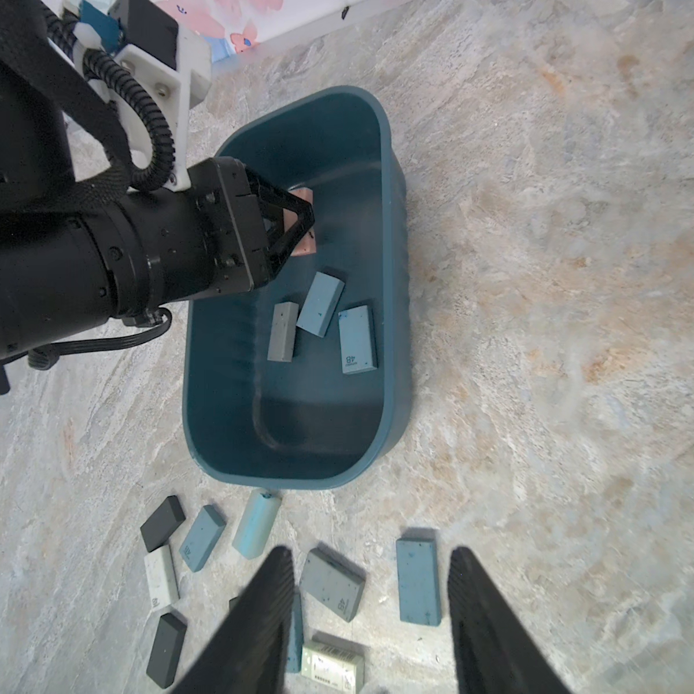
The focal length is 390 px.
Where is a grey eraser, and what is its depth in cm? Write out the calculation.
Position in the image: (333, 585)
Endpoints: (304, 567), (358, 602)
Size in the image = √((358 - 304)² + (602 - 567)²) = 64 px
True size ≈ 4.5 cm
Depth = focal length · true size / size in the image = 390 · 4.5 / 64 = 27.4 cm
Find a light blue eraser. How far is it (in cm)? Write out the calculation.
Position in the image: (356, 339)
Endpoints: (352, 308), (360, 372)
Size in the image = √((360 - 352)² + (372 - 308)²) = 64 px
True size ≈ 4.5 cm
Depth = focal length · true size / size in the image = 390 · 4.5 / 64 = 27.4 cm
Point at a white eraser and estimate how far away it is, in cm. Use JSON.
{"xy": [330, 663], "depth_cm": 25.6}
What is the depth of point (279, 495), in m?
0.309
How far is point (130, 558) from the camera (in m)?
0.370
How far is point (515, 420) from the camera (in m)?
0.242
